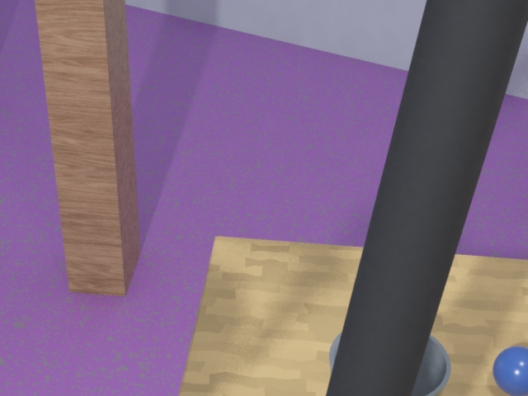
What's the z-distance of the ball at (512, 370) from the camera (cm)? ~72.9 centimetres
Camera-wise, the spot at pixel (393, 329) or the spot at pixel (498, 151), which is closer? The spot at pixel (393, 329)
The ball at (512, 370) to the spot at pixel (509, 388), how far (cm)? ~1.5 centimetres
Depth reading at the spot at pixel (404, 156) (cm)? ~38.7 centimetres
What distance is the spot at pixel (373, 38) from the camera at (cm)? ~333.2 centimetres
Would you say the spot at pixel (404, 351) is behind the spot at pixel (509, 388), depth-wise, from the camera's view? Answer yes or no. No
